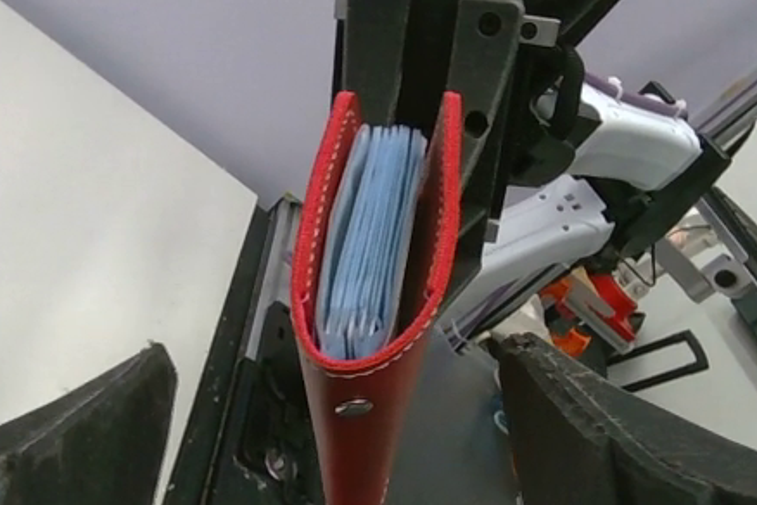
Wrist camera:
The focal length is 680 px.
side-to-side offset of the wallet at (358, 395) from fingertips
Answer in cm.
0.5 cm right
